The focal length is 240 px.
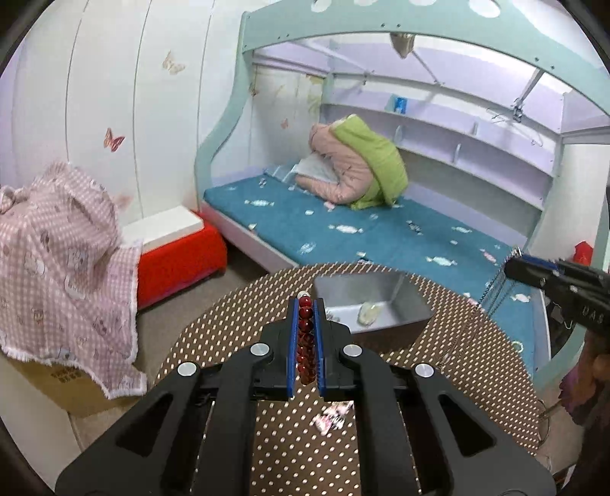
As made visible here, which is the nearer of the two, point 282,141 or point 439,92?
point 439,92

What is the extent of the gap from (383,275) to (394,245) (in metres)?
0.814

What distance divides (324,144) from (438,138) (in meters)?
0.806

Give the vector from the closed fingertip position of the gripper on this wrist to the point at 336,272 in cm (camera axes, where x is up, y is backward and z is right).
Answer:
(-1.4, -29.5, 5.8)

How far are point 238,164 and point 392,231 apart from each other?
3.564 feet

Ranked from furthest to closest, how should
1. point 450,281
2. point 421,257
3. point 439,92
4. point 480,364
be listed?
point 439,92 → point 421,257 → point 450,281 → point 480,364

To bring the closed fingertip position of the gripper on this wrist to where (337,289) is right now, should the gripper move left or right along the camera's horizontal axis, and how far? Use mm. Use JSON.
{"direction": "right", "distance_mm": 46}

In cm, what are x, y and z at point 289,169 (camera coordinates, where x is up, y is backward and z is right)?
(56.0, -166.1, -11.2)

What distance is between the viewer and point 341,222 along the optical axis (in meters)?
1.208

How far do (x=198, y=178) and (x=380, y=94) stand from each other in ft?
4.750

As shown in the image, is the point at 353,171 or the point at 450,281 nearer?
the point at 450,281

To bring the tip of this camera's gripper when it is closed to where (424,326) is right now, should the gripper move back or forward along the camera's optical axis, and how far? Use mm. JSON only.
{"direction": "forward", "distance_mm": 133}

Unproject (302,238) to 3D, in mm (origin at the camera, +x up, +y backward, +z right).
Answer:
(32, -1045, -14)

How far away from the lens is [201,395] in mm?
60

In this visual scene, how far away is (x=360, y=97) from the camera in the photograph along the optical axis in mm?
1571

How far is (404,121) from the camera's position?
4.637ft

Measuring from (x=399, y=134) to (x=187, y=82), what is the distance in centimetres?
142.4

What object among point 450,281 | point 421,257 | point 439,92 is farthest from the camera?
point 439,92

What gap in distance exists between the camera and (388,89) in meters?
1.413

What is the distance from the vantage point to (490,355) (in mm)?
263

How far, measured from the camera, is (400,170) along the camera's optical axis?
1.344 m

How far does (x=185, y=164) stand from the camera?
120.8 centimetres

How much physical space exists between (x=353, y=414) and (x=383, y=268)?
29.6 cm

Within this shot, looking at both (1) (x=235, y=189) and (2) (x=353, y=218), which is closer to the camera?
(2) (x=353, y=218)

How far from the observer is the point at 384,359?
0.275 meters

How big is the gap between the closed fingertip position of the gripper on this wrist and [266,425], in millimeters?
173

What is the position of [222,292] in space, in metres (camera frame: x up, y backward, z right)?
(-0.266, -1.261, -0.472)
